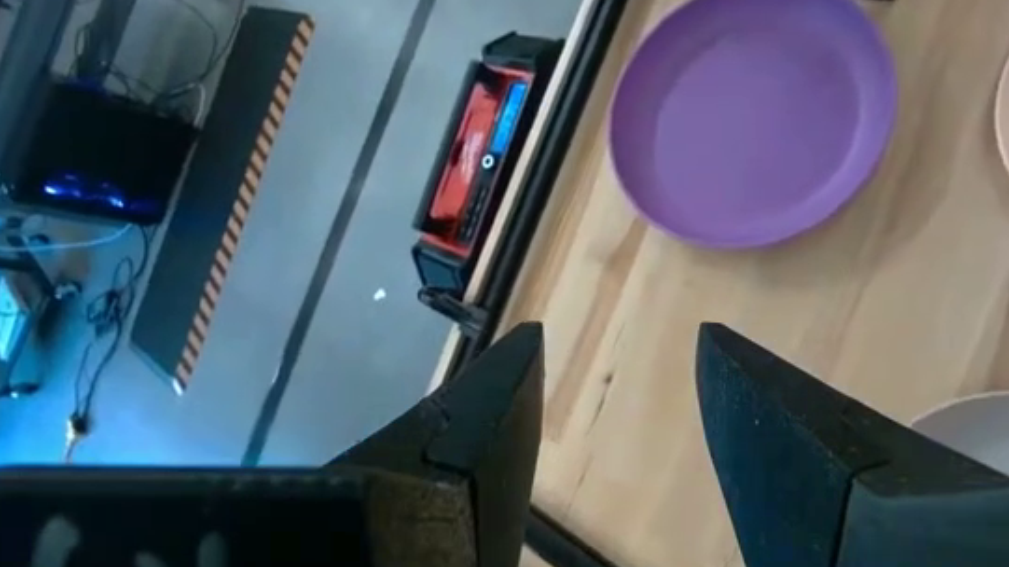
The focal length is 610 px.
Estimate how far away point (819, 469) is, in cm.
6.5
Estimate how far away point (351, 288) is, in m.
1.882
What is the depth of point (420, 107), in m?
1.882
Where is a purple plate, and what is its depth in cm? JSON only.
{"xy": [756, 107], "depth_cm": 43.4}
